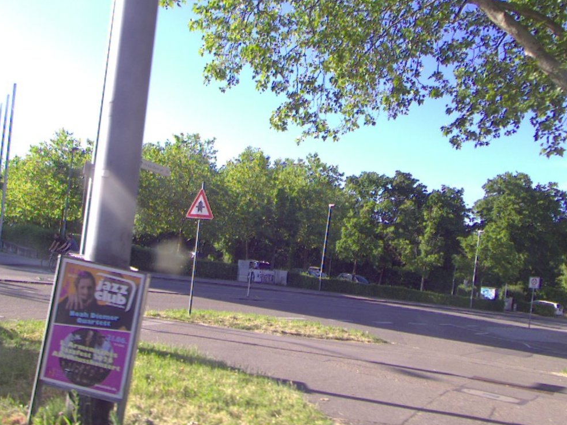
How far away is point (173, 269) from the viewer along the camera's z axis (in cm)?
3629

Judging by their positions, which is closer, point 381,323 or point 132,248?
point 132,248

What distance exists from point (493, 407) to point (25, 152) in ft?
219

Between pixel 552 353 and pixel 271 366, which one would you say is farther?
pixel 552 353

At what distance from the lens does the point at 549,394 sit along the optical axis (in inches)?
360

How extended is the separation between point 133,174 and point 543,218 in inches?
2899

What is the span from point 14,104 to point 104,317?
35.3m

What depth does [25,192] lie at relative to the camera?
61.6 metres

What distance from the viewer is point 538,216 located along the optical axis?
7130 cm

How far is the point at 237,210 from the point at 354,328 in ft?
132

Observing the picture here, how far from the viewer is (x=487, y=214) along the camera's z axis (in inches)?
2840

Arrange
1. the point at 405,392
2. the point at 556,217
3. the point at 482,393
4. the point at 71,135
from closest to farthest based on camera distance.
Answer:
the point at 405,392, the point at 482,393, the point at 71,135, the point at 556,217

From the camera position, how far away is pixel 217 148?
55.8m

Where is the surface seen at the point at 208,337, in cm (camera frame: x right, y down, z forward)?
(-149, 240, 1112)

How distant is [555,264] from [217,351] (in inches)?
2620

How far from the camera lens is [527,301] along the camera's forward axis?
67.5 meters

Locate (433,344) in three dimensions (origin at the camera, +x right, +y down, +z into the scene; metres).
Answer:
(4.51, 3.88, 17.48)

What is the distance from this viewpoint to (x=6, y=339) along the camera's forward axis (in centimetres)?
723

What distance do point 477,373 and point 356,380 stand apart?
350cm

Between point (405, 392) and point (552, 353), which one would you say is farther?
point (552, 353)

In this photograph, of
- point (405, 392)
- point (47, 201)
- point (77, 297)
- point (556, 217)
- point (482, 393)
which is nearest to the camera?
point (77, 297)

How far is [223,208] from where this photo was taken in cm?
5563

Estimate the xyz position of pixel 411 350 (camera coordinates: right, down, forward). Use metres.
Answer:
(3.19, 3.34, 14.32)
